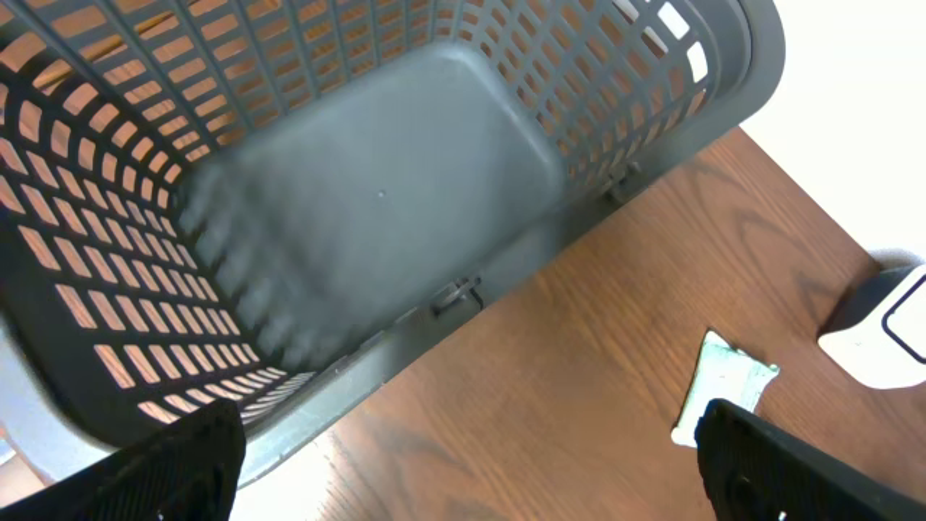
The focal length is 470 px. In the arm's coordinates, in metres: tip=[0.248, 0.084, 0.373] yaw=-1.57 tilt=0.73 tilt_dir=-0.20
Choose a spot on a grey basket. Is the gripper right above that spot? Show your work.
Grey basket: at (316, 233)
Spot straight below the gripper: (392, 391)
Offset right in the image ≈ -0.085 m
Offset up in the image ≈ 0.154 m
Image right, in the arm's axes = (cos(yaw), sin(yaw)) = (cos(-1.57), sin(-1.57)) = (0.001, -1.000)
Image up, in the arm's axes = (-sin(yaw), cos(yaw)) = (1.000, 0.001)
Move = offset right × image right + offset up × image up = -0.085 × (0.001, -1.000) + 0.154 × (1.000, 0.001) = (0.154, 0.085) m
New position = tip + move = (0.248, 0.084) + (0.154, 0.085) = (0.402, 0.169) m
Distance to move = √(0.154² + 0.085²) = 0.176 m
Lined up (within 0.02 m)? 0.176 ≥ 0.02, so no
